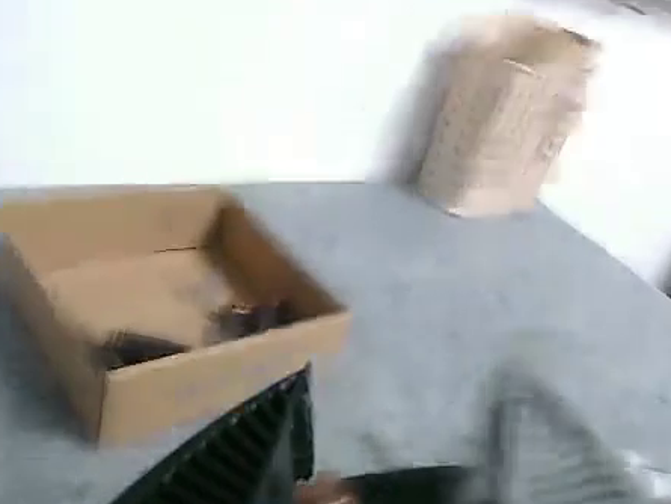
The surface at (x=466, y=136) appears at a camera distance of 0.624 m.
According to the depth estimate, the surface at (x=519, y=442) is 0.102 m from the camera.
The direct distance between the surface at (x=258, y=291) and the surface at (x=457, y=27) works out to 0.328 m.
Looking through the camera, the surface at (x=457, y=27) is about 0.621 m away.
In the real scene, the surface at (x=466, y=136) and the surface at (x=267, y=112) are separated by 0.184 m, point to point.
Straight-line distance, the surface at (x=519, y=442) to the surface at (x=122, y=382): 0.239 m.
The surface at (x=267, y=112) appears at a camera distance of 0.570 m.
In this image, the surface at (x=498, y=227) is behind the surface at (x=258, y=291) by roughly 0.179 m.
